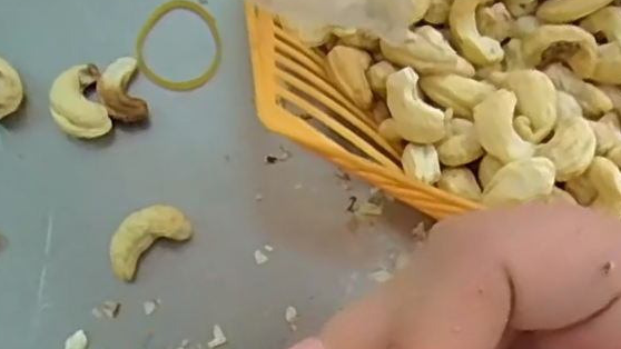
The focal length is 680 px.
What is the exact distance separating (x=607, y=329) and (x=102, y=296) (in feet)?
0.520

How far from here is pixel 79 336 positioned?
214 mm

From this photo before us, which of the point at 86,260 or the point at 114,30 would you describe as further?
the point at 114,30

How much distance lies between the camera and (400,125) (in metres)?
0.211

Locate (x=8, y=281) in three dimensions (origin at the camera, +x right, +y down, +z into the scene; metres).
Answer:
(-0.097, 0.035, 0.217)

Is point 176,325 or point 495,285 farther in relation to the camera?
point 176,325

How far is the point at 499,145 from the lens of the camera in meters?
0.205

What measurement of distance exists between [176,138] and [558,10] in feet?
0.454

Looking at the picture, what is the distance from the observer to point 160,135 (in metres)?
0.239

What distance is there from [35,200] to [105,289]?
39 mm

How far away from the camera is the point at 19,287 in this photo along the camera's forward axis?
21.7 cm

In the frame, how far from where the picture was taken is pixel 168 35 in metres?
0.245

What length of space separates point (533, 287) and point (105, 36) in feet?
0.614

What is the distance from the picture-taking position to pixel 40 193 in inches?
8.93

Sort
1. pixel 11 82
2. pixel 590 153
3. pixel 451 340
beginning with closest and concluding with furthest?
pixel 451 340
pixel 590 153
pixel 11 82

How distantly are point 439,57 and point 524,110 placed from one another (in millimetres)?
31

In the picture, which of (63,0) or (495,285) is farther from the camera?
(63,0)

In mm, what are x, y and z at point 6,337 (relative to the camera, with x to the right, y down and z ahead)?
(-96, 51, 211)

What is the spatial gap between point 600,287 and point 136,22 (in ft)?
0.627

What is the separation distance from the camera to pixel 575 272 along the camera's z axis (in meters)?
0.106

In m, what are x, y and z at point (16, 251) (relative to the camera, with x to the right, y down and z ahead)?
(-0.096, 0.025, 0.220)

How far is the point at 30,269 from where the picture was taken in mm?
219

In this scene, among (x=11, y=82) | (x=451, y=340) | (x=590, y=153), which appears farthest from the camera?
(x=11, y=82)
